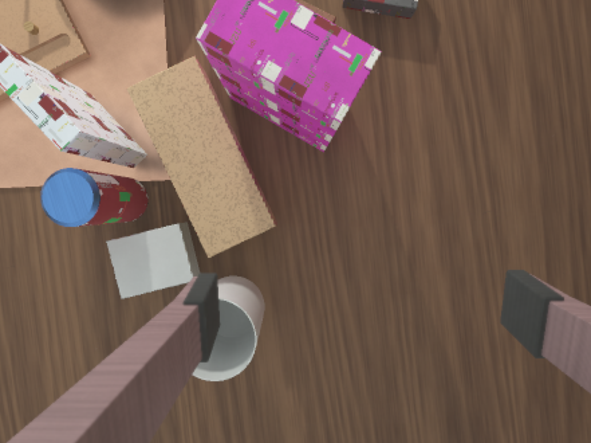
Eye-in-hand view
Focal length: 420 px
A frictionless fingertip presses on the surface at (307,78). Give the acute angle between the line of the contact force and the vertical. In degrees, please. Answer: 0
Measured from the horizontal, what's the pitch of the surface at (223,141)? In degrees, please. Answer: 0
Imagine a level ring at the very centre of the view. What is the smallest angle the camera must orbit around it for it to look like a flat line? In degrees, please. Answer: 88
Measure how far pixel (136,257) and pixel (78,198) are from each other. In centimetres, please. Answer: 12
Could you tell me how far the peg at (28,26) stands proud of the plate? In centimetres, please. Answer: 1
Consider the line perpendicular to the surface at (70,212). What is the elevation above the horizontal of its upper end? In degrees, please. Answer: 90
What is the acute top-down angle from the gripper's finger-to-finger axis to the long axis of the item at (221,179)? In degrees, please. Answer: 65
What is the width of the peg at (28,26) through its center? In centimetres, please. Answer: 1
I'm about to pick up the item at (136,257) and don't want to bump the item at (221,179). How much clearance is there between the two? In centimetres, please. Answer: 2
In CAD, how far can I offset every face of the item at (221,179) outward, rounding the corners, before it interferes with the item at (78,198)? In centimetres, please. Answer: 4
